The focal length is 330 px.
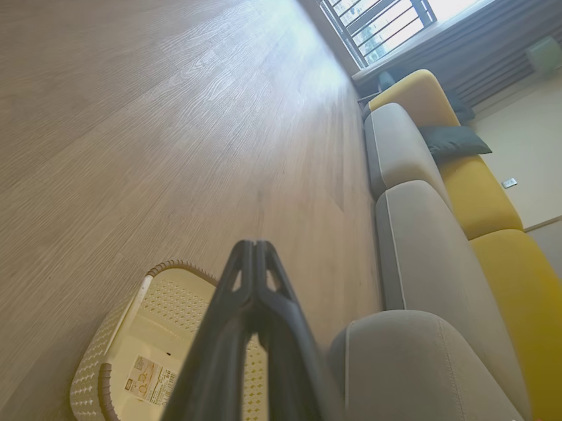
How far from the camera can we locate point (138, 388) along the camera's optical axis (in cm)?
48.0

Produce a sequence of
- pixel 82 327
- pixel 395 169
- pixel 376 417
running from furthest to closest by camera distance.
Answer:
pixel 395 169
pixel 376 417
pixel 82 327

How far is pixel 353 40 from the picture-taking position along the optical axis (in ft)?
11.95

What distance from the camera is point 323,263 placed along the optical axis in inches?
45.83

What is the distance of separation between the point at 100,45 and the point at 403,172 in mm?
1701

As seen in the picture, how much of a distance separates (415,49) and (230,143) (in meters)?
3.18

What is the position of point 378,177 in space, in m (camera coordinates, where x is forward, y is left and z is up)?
(2.065, -0.601, 0.209)

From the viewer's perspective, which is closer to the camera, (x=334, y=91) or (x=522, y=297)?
(x=522, y=297)

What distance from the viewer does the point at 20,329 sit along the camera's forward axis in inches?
15.83

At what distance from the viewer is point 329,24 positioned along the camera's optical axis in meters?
3.40

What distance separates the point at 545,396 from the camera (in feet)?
4.17

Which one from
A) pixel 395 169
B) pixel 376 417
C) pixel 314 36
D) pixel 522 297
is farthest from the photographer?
pixel 314 36

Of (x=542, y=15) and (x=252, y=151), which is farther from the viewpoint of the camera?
(x=542, y=15)

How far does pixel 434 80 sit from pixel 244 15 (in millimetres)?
1807

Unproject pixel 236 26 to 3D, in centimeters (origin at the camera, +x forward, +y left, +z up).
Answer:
(153.9, 21.7, 88.5)

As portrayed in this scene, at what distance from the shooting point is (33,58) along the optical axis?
594 millimetres

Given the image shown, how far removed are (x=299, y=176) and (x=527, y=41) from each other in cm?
335.4

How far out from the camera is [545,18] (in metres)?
3.07

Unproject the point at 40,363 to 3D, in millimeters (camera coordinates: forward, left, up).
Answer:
(404, 318, -204)

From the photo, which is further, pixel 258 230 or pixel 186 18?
pixel 186 18

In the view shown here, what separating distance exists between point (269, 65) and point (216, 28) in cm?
38.4

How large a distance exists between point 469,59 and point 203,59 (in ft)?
10.82

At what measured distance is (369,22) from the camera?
3542mm
